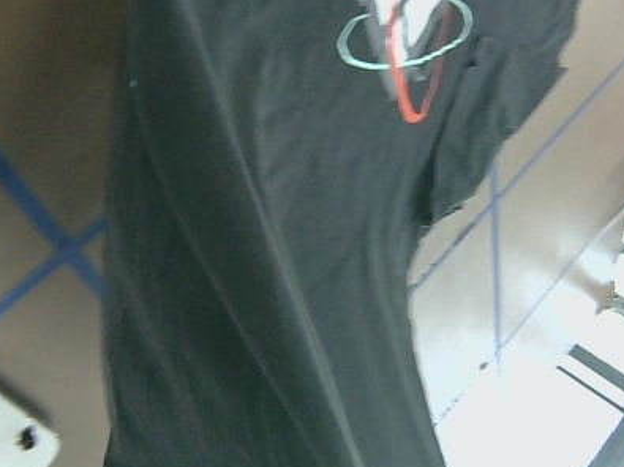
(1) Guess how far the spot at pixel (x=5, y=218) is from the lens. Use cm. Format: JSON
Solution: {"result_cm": 38.6}
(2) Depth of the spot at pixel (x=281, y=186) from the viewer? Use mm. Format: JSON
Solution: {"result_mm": 543}
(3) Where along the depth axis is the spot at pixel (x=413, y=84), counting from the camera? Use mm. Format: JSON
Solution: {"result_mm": 602}
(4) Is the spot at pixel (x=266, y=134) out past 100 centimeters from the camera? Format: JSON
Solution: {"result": false}
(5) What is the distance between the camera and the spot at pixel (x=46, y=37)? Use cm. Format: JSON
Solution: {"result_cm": 34.8}
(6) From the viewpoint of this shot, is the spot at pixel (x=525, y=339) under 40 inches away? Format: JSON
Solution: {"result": false}
